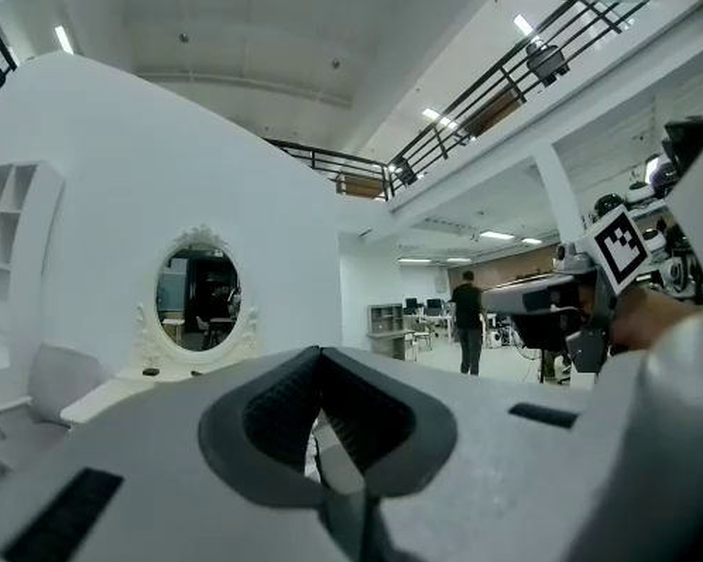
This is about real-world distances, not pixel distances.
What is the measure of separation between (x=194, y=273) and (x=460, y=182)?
9.856ft

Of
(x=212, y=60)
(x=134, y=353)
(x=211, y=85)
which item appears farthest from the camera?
(x=211, y=85)

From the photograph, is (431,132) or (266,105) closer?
(431,132)

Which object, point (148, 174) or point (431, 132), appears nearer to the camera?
point (148, 174)

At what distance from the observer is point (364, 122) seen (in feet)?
14.707

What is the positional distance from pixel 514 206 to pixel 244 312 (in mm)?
4649

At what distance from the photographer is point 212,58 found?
7.575ft

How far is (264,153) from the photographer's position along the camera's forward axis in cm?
117.2

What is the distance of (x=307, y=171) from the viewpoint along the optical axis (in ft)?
4.339

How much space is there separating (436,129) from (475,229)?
9.025ft

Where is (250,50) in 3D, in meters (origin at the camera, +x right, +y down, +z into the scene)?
(-1.856, -4.555, 2.397)

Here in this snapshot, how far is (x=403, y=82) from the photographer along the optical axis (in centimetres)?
316.5

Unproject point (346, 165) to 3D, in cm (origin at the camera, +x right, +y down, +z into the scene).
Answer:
(-4.3, -200.7, 338.4)

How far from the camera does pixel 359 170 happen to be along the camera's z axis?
3570 millimetres

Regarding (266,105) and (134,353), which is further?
(266,105)

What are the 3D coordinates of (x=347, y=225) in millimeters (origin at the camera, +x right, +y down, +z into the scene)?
(-50, -1016, 3796)

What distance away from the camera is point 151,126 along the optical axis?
778mm

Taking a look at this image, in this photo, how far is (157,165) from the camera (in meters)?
0.817

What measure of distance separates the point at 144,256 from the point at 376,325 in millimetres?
4421

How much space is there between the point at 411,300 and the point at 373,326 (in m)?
1.974

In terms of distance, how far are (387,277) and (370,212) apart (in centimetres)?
195.4

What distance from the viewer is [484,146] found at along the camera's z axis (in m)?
1.968

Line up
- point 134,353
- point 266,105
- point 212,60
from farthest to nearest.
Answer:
1. point 266,105
2. point 212,60
3. point 134,353
